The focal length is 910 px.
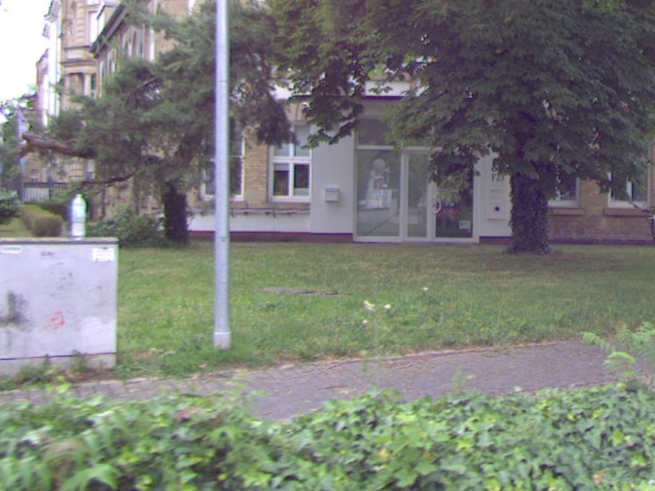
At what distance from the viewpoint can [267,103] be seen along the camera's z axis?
22878mm

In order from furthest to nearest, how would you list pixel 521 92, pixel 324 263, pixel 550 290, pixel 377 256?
pixel 377 256 > pixel 324 263 > pixel 521 92 > pixel 550 290

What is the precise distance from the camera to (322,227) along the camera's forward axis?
81.4 ft

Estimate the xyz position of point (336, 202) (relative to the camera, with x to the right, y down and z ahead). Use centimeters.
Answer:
(29, -111, 2470)

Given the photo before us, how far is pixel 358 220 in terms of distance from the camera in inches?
1048

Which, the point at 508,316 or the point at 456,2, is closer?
the point at 508,316

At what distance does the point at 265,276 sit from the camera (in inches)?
534

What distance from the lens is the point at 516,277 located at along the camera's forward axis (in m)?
11.7

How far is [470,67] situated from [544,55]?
3.48 ft

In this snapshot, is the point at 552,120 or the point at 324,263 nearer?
the point at 552,120

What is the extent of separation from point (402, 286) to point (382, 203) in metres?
15.3

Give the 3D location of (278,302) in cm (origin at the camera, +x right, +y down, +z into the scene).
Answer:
(-48, 57, 995)

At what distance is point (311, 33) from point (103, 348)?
12327 mm

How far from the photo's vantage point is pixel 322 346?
7.80 m

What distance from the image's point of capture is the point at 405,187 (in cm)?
2633

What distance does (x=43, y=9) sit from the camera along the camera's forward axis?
83.5 metres

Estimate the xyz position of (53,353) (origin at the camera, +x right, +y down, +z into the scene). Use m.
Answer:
(-1.94, 0.75, 7.31)

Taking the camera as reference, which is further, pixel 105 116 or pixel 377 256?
pixel 105 116

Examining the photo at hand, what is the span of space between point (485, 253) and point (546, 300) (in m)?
6.90

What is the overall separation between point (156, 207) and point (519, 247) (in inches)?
449

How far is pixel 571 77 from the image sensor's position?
42.1 feet

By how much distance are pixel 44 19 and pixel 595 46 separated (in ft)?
262

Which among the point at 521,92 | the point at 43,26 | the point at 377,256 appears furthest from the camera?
the point at 43,26
